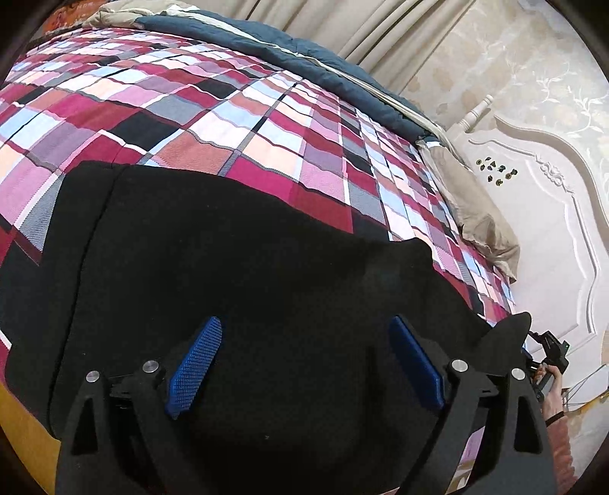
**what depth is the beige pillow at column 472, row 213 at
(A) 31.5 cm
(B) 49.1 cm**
B

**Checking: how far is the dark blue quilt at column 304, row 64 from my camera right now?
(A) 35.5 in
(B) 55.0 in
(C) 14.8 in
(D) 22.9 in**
D

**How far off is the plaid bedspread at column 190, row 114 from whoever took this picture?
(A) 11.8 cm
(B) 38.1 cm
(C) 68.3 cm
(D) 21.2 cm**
D

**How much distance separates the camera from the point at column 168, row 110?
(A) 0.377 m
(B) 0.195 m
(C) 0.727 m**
B

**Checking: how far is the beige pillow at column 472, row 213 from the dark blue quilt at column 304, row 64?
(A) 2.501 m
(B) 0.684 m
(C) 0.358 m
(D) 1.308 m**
B

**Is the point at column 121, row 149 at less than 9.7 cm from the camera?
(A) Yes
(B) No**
B

